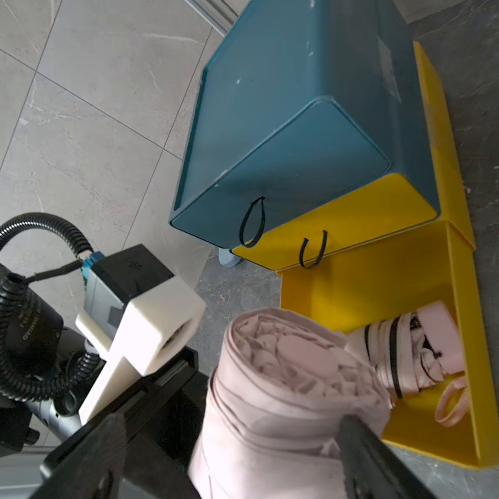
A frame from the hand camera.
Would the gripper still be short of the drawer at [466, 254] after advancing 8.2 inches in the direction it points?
No
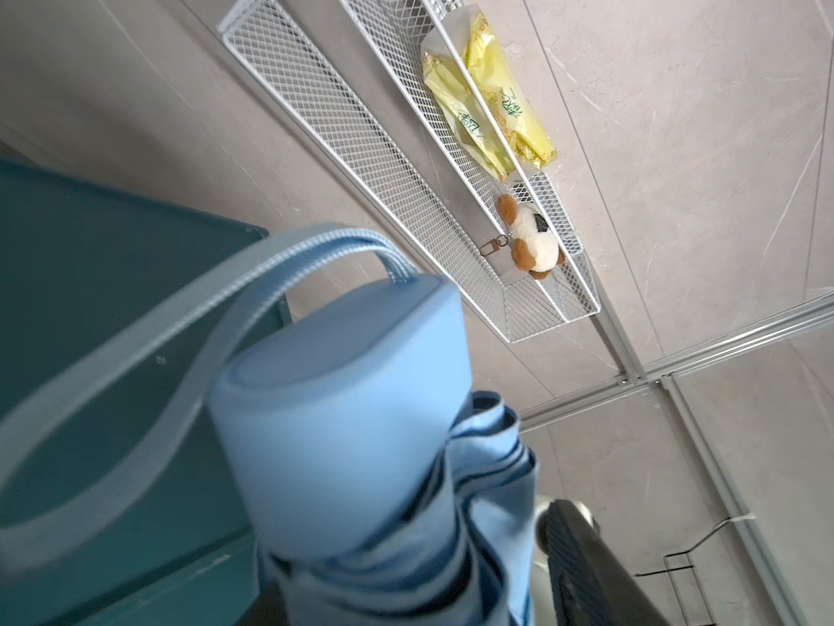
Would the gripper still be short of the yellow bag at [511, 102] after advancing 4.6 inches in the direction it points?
Yes
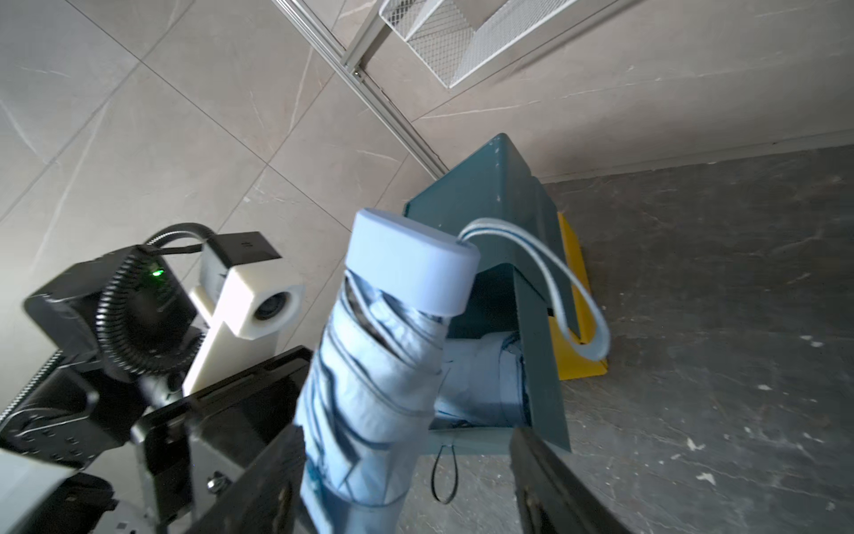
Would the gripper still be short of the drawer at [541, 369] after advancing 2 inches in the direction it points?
Yes
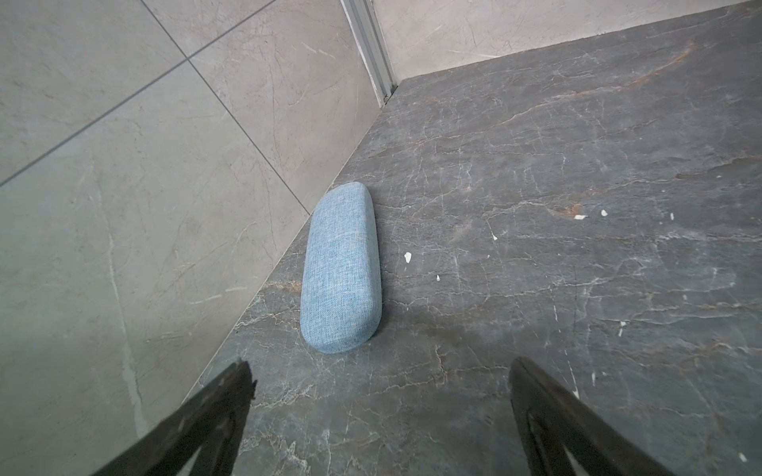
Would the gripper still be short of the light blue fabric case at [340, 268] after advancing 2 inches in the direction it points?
Yes
